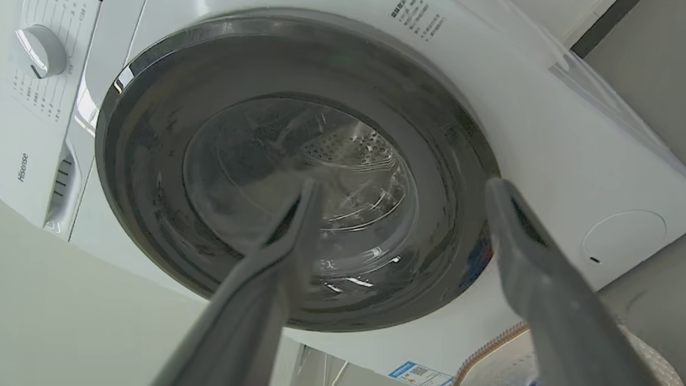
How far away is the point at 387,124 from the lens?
1.413ft

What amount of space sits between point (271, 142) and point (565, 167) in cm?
36.6

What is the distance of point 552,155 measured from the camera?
0.46m

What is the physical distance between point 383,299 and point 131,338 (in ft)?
3.29

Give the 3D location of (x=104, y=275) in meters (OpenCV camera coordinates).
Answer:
(-0.704, 0.243, 1.340)

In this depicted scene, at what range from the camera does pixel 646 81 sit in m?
0.73

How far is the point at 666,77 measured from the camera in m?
0.69

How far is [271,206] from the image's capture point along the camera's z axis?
2.022 ft

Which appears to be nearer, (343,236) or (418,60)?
(418,60)

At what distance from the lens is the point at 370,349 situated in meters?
0.76

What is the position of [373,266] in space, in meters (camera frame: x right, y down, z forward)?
(0.045, 0.107, 0.616)

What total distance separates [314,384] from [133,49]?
1.33 m

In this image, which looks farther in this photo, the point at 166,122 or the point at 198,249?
the point at 198,249

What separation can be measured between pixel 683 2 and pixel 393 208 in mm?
743

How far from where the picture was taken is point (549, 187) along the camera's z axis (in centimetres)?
48.7

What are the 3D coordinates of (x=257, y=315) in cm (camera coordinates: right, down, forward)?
(-1.5, 2.2, 7.9)

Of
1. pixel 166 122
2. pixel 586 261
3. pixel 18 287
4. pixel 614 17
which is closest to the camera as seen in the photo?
pixel 166 122

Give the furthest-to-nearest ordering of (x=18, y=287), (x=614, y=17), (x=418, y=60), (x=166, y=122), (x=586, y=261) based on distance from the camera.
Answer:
(x=18, y=287), (x=614, y=17), (x=586, y=261), (x=166, y=122), (x=418, y=60)

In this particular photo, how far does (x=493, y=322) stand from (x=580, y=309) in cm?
65.9

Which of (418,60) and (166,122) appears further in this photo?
(166,122)

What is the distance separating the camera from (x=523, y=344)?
0.57m

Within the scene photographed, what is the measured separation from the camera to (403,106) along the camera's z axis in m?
0.40

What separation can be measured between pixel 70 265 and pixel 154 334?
31.3 cm
